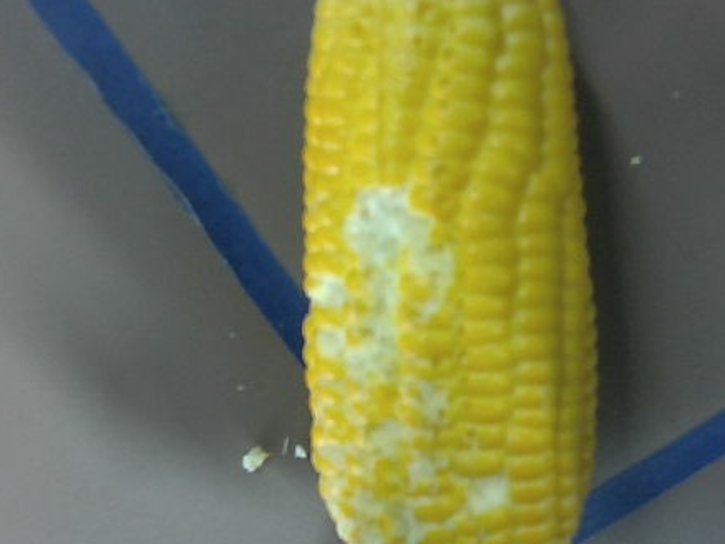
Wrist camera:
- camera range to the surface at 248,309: 159 millimeters
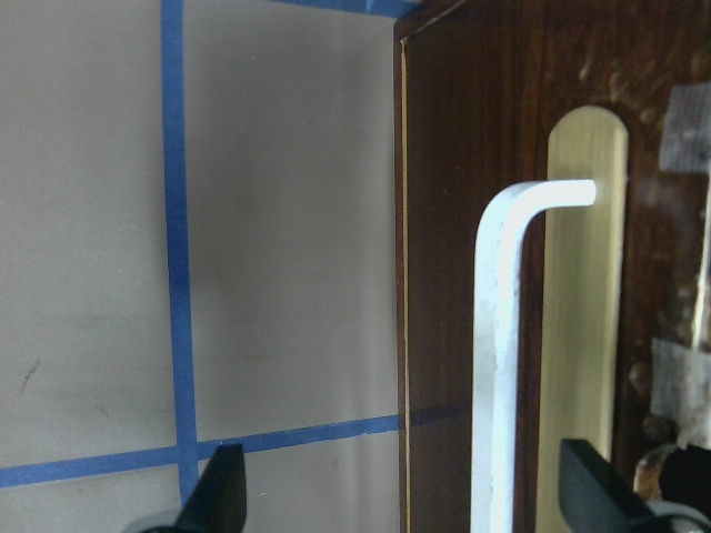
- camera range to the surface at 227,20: 254 millimeters
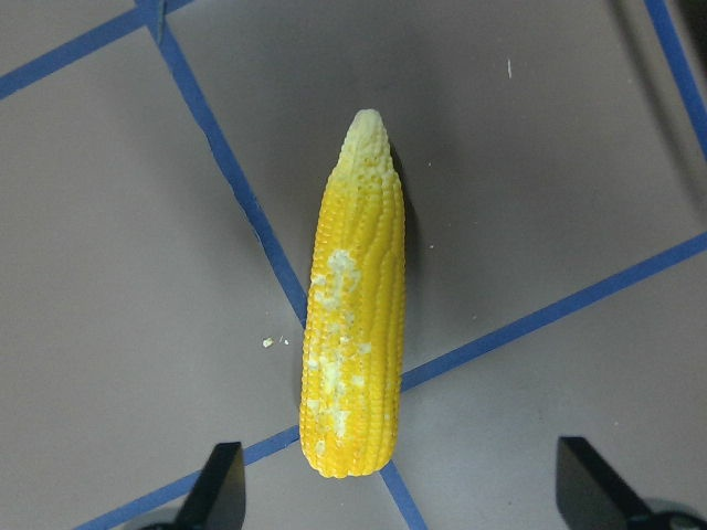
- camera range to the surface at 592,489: 122 millimeters
